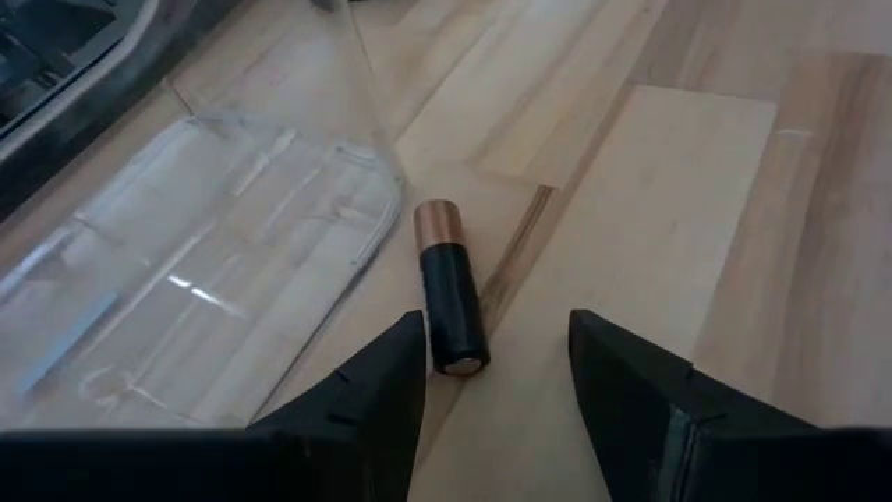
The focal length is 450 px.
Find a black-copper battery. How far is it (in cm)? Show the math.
Position in the image: (452, 285)
Endpoints: (423, 291), (474, 284)
Apparent span = √((474 − 423)² + (291 − 284)²) = 51 px
True span ≈ 1.3 cm
Distance = focal length × true span / apparent span = 450 × 1.3 / 51 = 11.5 cm
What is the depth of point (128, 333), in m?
0.148
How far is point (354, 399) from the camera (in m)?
0.065
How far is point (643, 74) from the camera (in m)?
0.153
